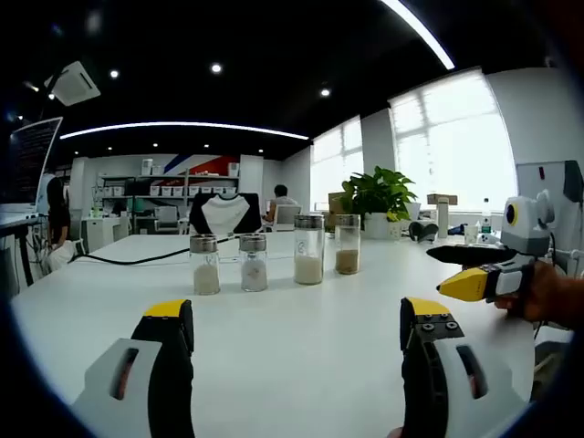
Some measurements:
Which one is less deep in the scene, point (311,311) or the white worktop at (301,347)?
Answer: white worktop at (301,347)
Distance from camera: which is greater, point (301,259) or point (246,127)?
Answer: point (246,127)
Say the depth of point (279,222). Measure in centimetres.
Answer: 271.1
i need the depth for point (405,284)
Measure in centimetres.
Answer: 29.0
